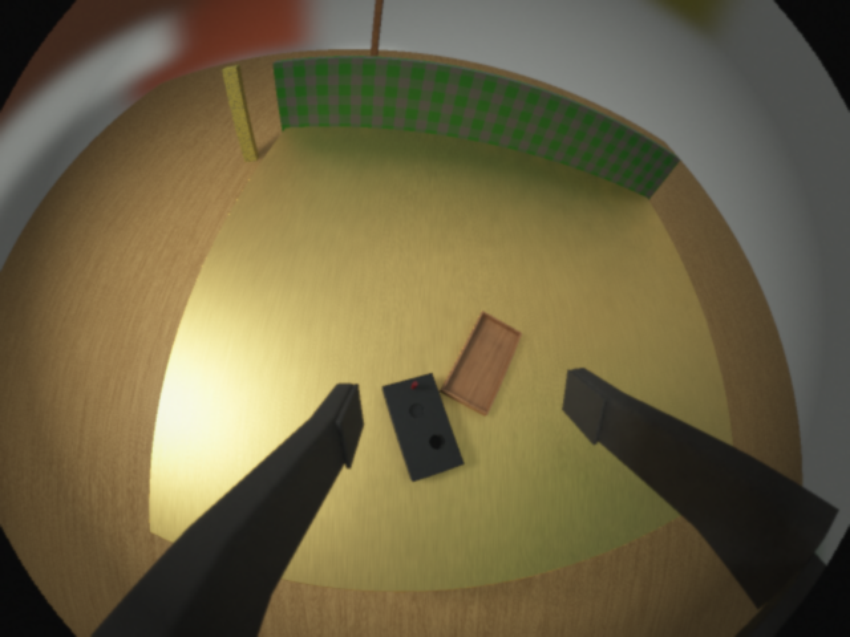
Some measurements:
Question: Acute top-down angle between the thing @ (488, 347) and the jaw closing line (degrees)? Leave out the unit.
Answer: 59

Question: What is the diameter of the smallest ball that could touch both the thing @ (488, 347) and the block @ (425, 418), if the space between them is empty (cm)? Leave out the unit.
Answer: 0.5

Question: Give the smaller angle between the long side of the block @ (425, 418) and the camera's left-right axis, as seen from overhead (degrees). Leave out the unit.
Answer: 72

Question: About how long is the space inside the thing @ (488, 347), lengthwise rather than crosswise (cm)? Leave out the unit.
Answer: 11.0

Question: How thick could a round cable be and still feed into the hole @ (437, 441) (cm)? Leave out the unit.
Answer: 1.6

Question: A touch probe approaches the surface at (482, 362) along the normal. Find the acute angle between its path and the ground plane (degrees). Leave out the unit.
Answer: 90

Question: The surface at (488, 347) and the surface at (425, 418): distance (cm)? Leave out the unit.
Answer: 12.0

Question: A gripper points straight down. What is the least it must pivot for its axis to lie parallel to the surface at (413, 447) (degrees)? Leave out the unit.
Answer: 90

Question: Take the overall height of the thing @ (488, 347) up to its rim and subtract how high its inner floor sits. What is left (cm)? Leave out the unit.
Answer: 0.8

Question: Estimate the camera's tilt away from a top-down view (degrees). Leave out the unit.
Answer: 28

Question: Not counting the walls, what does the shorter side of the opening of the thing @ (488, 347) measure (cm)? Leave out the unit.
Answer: 5.4

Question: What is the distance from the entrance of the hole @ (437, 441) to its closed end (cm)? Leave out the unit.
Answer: 1.8

